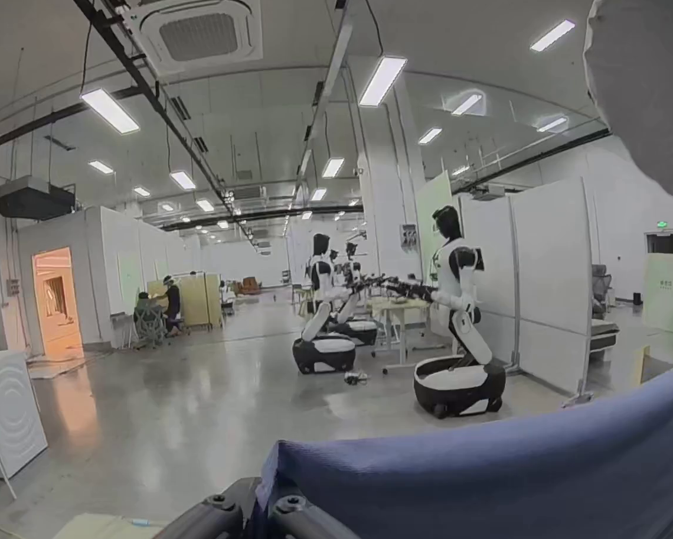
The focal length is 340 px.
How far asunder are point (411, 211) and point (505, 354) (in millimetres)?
3415

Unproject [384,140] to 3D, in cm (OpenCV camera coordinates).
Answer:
(96.4, -244.4, 619.0)

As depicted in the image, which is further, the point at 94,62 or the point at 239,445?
the point at 94,62

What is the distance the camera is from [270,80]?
6230 mm

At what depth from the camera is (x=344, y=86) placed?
251.03 inches

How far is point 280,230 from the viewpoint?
8.064 metres

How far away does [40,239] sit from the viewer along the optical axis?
17.849ft

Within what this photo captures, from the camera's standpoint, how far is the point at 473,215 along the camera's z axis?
4.008 meters

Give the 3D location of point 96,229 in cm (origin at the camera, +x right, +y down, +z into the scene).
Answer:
(-487.3, -107.4, 576.7)

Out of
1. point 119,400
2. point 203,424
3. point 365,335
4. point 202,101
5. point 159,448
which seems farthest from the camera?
point 202,101

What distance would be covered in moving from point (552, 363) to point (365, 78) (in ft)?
18.887

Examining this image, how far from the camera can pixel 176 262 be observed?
7433 mm

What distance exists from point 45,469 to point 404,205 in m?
6.321

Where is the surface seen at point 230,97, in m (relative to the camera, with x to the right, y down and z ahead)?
(-2.047, -3.788, 6.490)

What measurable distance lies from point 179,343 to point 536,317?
610.1 cm

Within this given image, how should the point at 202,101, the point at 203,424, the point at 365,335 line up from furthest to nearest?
the point at 202,101
the point at 365,335
the point at 203,424

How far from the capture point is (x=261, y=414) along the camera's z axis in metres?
2.635

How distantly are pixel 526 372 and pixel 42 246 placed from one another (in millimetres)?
8852

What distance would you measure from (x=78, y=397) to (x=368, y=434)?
3427 millimetres

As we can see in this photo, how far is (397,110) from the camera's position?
619.7cm

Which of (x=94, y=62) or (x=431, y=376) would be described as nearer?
(x=431, y=376)

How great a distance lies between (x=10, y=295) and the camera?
188.18 inches

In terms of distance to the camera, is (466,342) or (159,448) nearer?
(159,448)
